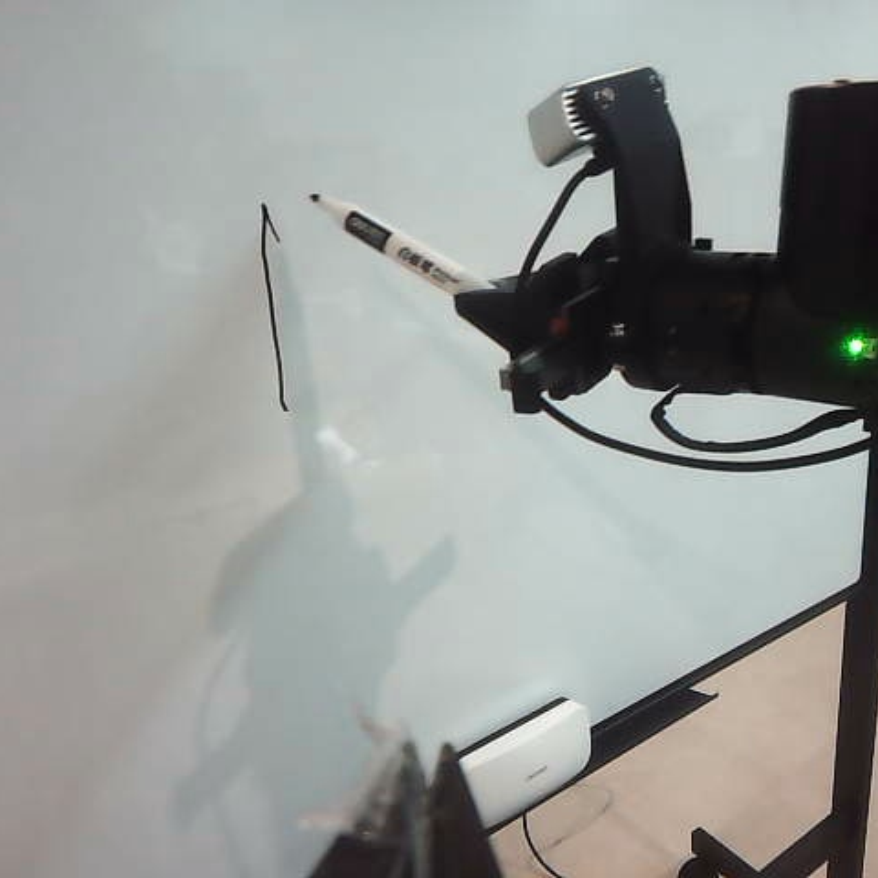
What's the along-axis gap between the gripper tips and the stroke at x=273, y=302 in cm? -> 39.5 cm
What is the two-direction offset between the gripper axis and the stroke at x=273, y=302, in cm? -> Left 12.8 cm, down 8.4 cm
